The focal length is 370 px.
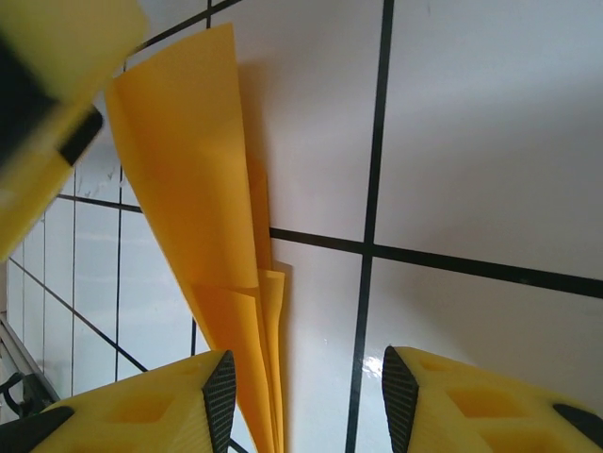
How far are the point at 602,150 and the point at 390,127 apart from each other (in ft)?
0.172

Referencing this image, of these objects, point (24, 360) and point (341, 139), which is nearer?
point (341, 139)

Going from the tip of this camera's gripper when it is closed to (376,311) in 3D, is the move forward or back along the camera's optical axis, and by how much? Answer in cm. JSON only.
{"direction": "forward", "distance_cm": 2.4}

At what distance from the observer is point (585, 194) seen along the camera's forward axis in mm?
81

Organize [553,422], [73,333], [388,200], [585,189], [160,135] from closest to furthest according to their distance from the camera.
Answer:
[553,422] < [585,189] < [388,200] < [160,135] < [73,333]

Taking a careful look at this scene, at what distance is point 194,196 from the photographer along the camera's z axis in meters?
0.161

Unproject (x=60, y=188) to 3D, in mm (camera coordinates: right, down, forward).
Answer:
(-82, -14, 126)

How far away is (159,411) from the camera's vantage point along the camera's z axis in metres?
0.071

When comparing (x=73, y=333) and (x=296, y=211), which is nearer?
(x=296, y=211)

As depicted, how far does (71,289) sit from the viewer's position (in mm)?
335

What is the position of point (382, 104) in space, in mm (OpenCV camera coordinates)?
(25, -39, 114)

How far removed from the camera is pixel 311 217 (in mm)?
135

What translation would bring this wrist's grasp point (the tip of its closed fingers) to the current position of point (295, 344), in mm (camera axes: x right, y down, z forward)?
(-4, 9, 49)

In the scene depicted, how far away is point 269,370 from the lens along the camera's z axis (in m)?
0.147

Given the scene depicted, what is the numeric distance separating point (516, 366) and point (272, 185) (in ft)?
0.332

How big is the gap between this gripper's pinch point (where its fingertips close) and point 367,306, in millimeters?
34

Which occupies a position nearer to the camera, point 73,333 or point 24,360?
point 73,333

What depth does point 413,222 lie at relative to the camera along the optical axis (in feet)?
0.355

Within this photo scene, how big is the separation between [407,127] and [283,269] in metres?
0.070

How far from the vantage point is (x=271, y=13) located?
148mm

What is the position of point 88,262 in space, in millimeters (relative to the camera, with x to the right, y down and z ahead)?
(-174, 26, 302)

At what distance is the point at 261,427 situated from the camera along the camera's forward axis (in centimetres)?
14.9

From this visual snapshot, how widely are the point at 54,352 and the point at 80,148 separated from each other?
344mm

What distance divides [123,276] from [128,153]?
0.367ft

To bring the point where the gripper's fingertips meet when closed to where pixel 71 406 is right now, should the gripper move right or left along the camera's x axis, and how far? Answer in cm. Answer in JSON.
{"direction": "left", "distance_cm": 4.3}

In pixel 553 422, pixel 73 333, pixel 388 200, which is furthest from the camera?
pixel 73 333

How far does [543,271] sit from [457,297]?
0.022 m
